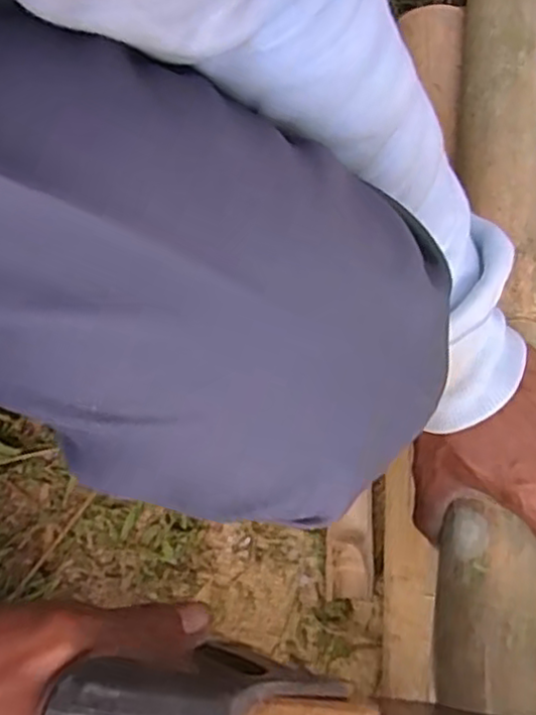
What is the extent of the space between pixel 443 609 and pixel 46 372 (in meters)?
0.271

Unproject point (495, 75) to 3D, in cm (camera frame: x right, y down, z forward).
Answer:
(17.0, -21.0, 45.1)

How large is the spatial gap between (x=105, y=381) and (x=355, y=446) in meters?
0.080

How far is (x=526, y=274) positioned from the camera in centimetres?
41.9

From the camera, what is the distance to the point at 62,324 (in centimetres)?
22.2

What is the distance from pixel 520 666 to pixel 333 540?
20.0 cm

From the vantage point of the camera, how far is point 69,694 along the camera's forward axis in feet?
0.945

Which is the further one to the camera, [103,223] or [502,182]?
[502,182]

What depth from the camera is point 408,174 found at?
0.923ft

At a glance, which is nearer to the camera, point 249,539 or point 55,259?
point 55,259

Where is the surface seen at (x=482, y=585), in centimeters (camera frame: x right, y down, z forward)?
(11.9, 12.0, 38.5)

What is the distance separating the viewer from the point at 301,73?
9.60 inches

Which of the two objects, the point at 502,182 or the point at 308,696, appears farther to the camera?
the point at 502,182

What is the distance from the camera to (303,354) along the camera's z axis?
7.91 inches

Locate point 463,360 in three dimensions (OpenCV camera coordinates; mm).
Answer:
(107, 1, 359)

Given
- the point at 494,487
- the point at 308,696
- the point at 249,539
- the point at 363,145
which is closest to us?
the point at 363,145

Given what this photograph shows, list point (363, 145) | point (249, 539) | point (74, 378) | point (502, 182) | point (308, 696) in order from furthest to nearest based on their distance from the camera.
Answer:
1. point (249, 539)
2. point (502, 182)
3. point (308, 696)
4. point (363, 145)
5. point (74, 378)

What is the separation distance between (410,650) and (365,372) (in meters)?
0.336

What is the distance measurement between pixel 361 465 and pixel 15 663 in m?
0.163

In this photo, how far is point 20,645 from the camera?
297 mm

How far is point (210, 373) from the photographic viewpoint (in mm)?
204

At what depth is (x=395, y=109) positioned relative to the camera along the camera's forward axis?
262mm

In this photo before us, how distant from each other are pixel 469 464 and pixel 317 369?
0.208 m
